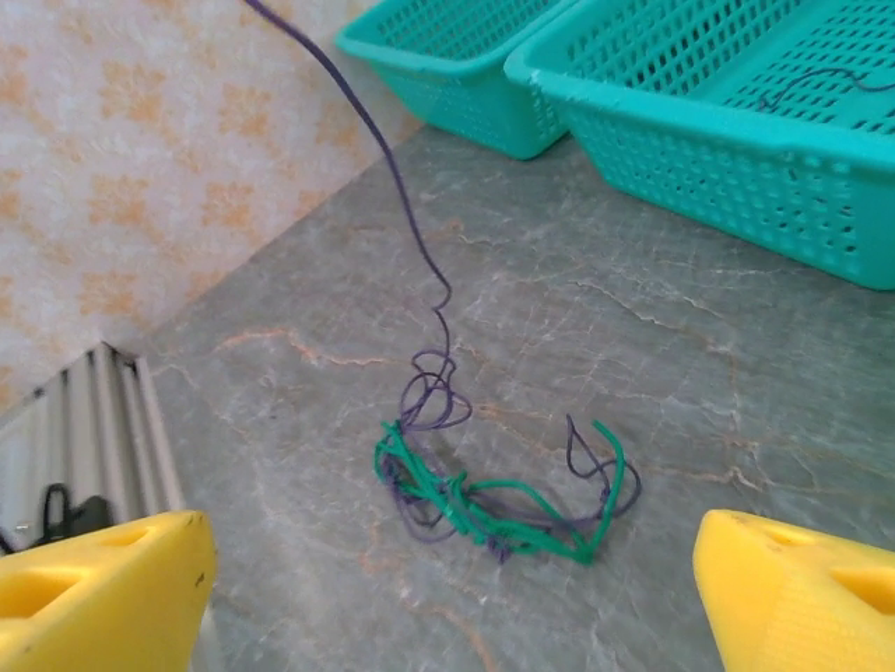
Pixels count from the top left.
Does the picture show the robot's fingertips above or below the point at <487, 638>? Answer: above
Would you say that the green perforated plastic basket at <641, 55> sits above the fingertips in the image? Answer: yes
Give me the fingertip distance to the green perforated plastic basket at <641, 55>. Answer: 374 millimeters
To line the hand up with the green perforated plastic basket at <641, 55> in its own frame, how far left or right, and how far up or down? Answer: right: 127 millimeters and up: 80 millimeters
